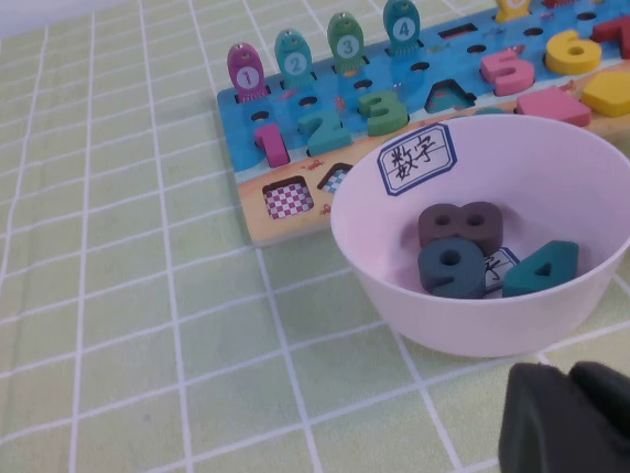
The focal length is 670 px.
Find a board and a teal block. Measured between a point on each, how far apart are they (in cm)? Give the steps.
Board: pixel (436, 81), depth: about 43.7 cm
Teal block: pixel (550, 268), depth: about 29.2 cm
Gap across the image: about 12.4 cm
Depth gap = 43.7 - 29.2 = 14.5 cm
Total distance = sqrt(gap across the image^2 + depth gap^2) = sqrt(12.4^2 + 14.5^2) = 19.1 cm
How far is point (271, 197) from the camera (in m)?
0.382
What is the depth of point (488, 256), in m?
0.311
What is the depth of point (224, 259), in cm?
36.1
